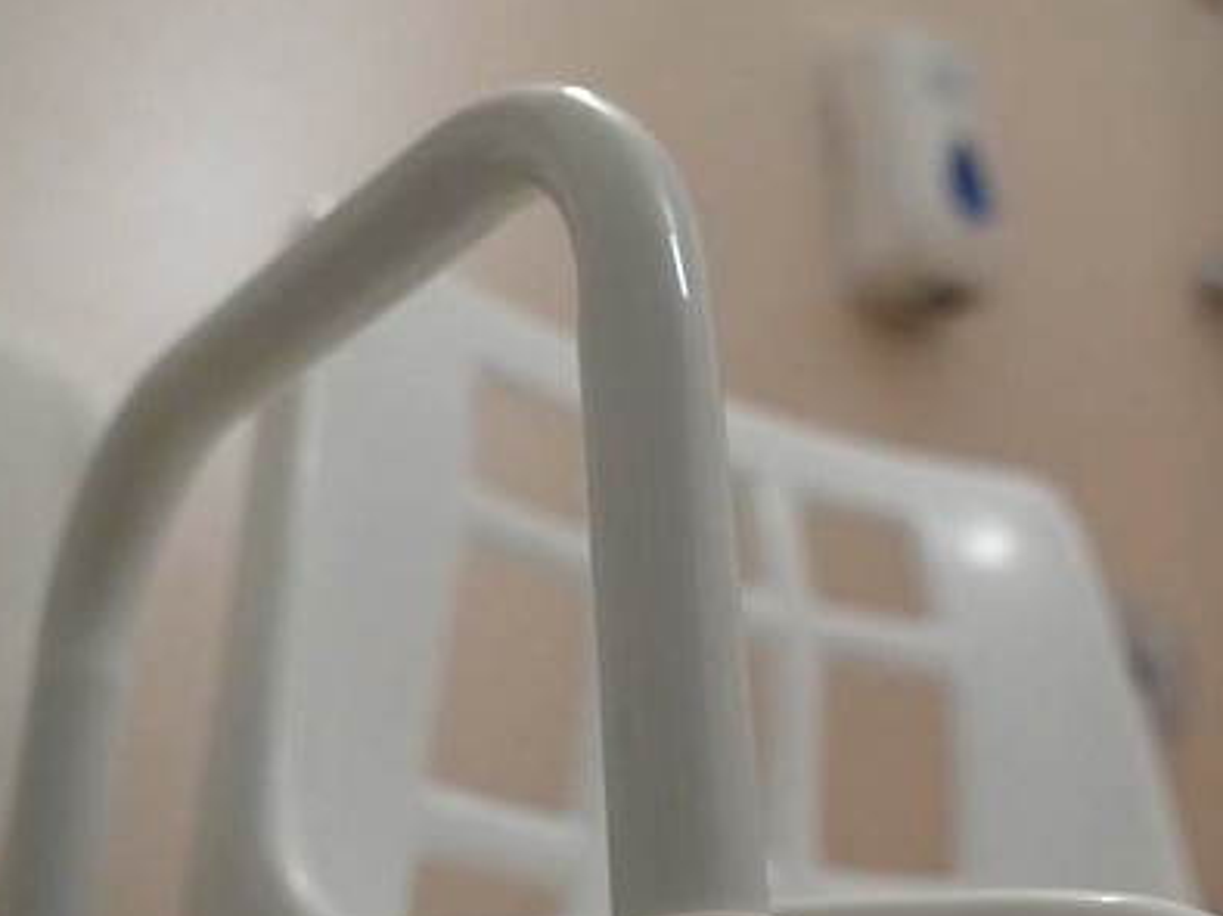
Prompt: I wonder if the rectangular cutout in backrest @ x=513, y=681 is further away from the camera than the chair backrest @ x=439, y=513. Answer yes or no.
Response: Yes.

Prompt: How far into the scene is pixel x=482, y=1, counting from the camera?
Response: 160.5 centimeters.

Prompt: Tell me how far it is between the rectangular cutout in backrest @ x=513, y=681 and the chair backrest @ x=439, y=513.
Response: 30.3 centimeters.

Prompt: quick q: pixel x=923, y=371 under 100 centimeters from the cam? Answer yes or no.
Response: No.

